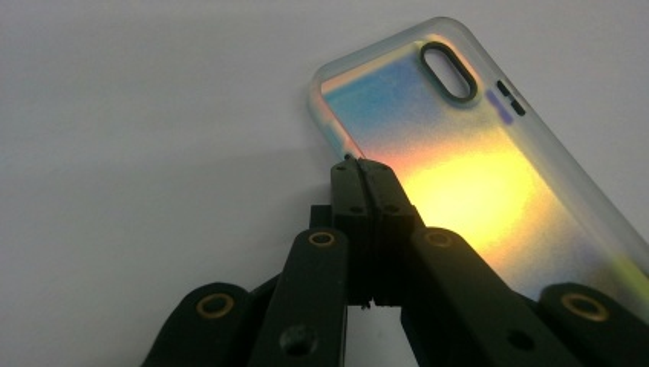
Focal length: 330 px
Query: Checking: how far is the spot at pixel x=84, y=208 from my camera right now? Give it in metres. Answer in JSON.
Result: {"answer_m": 0.129}
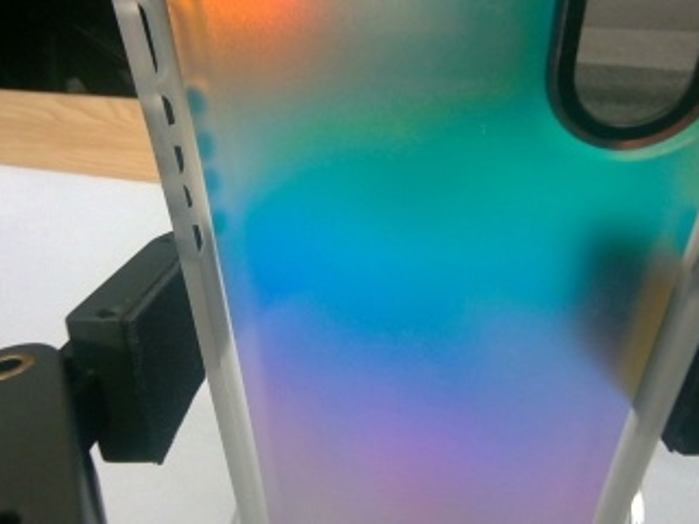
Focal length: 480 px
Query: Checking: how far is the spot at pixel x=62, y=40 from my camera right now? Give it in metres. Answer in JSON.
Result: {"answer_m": 1.357}
